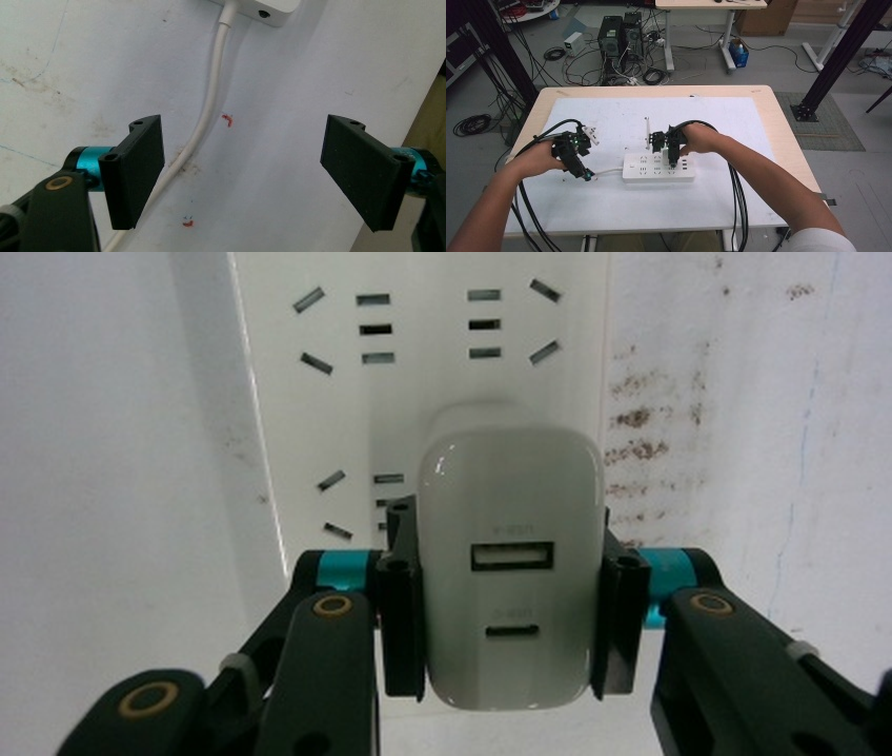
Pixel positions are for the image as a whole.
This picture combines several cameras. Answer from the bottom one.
The true width of the white USB charger seen at (510,587) is three centimetres.
